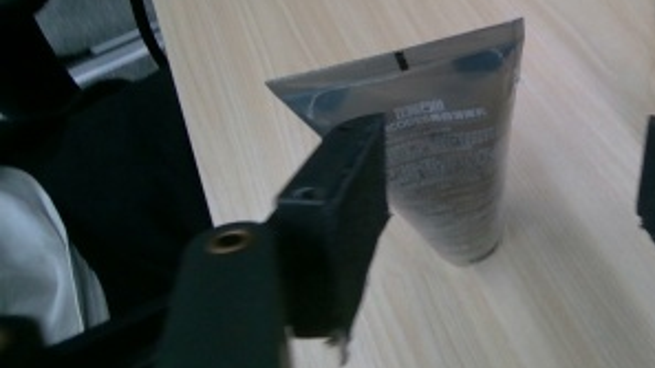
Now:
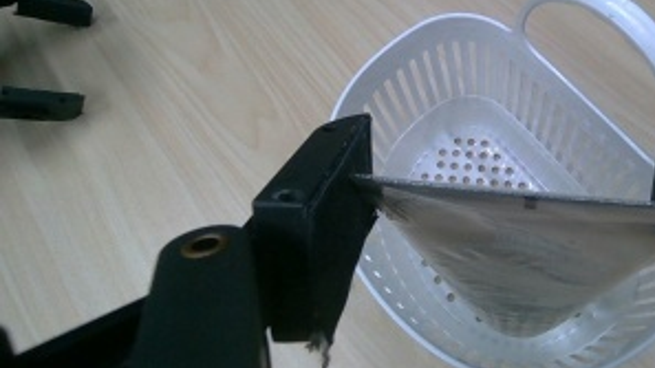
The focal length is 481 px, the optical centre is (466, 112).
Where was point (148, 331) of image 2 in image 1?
on the gripper
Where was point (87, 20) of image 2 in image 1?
out of view
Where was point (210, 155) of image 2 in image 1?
out of view
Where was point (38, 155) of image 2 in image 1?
out of view
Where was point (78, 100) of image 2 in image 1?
out of view
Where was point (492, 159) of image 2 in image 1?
out of view
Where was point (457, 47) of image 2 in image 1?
out of view
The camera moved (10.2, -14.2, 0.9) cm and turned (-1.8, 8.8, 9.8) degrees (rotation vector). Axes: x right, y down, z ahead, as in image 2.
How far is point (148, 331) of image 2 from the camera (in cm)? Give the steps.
Same point in image 1: it moves with the camera, so can't triangulate
Depth ≈ 5.1 cm
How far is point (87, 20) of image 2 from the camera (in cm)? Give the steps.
Same point in image 1: out of view, so can't triangulate
Depth ≈ 35.9 cm
